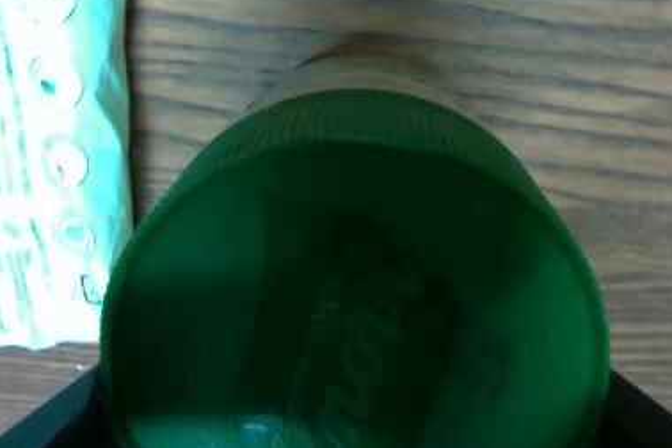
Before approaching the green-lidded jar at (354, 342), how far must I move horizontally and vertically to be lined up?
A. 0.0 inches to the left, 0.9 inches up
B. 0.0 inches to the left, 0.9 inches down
A

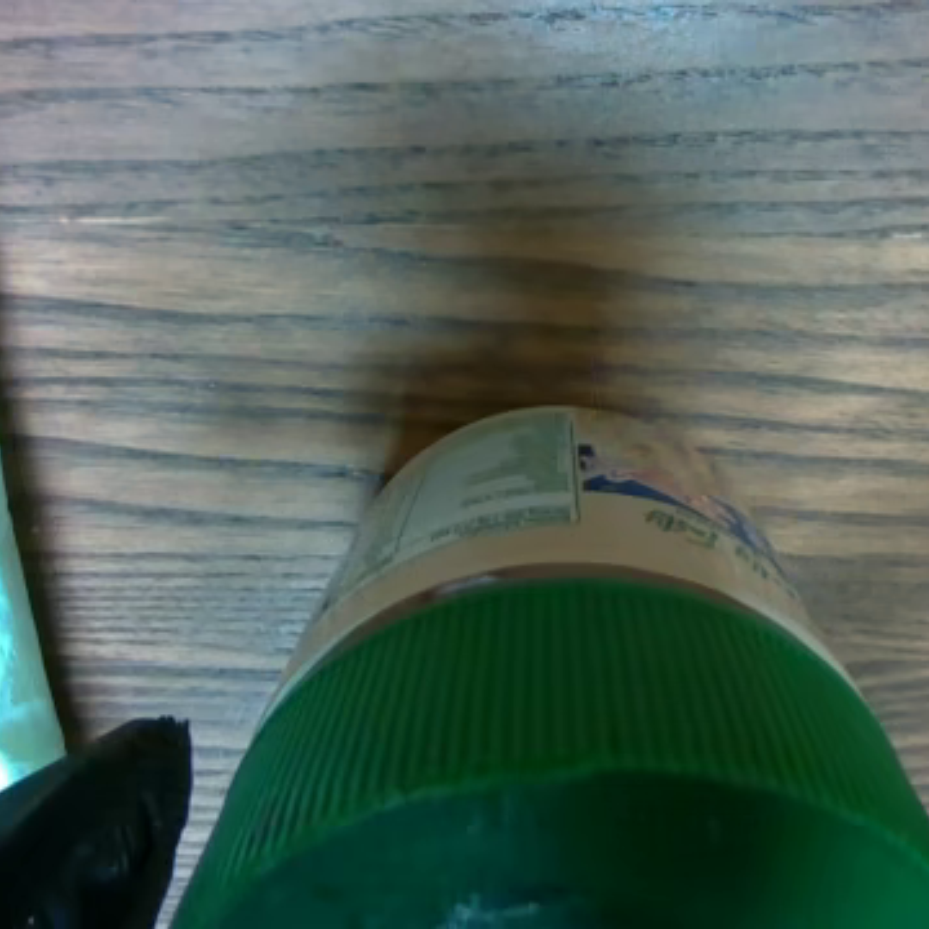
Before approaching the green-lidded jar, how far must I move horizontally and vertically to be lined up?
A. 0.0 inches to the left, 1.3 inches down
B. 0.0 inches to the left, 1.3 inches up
B

